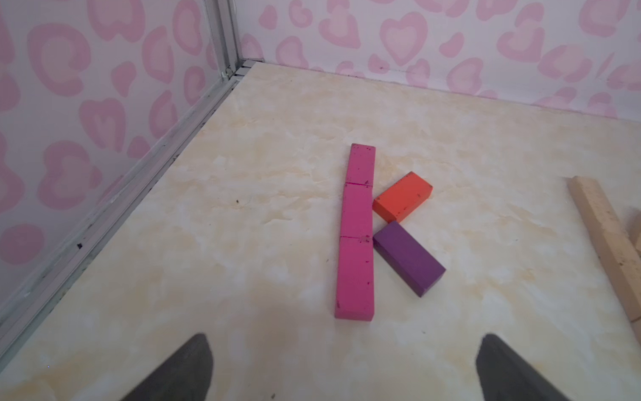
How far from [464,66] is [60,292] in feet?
1.80

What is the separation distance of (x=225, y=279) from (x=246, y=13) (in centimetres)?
42.5

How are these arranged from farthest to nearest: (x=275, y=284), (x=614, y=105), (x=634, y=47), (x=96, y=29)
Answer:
1. (x=614, y=105)
2. (x=634, y=47)
3. (x=96, y=29)
4. (x=275, y=284)

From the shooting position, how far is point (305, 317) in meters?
0.22

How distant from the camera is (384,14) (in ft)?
1.38

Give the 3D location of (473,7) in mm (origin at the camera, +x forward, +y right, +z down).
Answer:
(385, 222, -264)

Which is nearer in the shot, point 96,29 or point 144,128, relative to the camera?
point 96,29

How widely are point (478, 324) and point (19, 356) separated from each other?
318mm

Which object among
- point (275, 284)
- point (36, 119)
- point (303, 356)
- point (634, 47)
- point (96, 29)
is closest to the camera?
point (303, 356)

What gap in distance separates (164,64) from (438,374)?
17.88 inches

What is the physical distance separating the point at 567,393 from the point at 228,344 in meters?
0.23

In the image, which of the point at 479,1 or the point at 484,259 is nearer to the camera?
the point at 484,259

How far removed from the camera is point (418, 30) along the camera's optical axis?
1.391ft

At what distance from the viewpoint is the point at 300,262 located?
0.25 m

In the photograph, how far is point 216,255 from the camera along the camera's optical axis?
253 mm

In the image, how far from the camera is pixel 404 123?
1.233 ft

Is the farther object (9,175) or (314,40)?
(314,40)

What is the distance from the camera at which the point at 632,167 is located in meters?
0.32

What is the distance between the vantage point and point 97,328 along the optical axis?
8.58 inches

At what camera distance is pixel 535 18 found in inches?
14.73

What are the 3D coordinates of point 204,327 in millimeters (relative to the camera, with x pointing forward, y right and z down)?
(217, -82, 84)

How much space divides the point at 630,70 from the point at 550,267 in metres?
0.38

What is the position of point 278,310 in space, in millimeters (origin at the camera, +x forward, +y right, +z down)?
(223, -31, 77)
